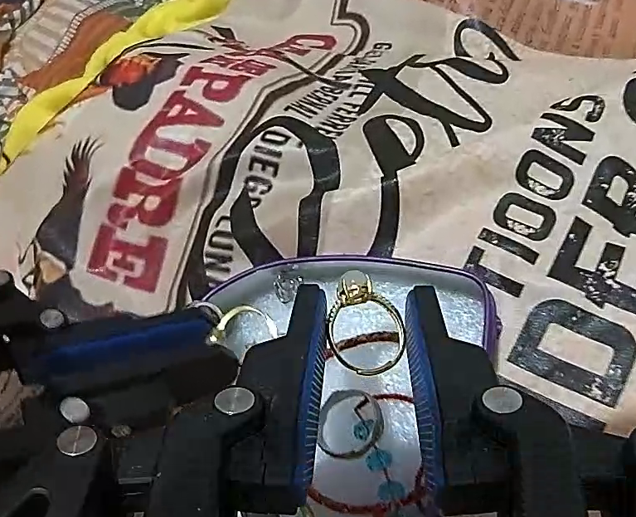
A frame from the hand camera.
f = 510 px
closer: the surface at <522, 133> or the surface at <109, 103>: surface at <522, 133>
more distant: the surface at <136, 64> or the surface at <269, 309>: surface at <136, 64>
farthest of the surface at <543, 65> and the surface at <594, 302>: surface at <543, 65>
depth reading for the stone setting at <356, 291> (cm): 16
